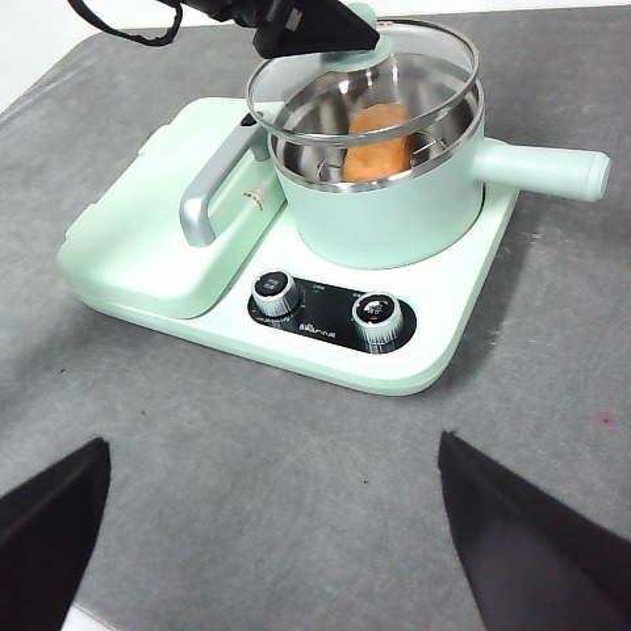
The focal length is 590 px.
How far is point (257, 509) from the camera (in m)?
0.419
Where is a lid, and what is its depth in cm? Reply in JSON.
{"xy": [291, 104], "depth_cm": 44.6}
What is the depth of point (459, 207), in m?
0.425
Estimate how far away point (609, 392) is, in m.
0.399
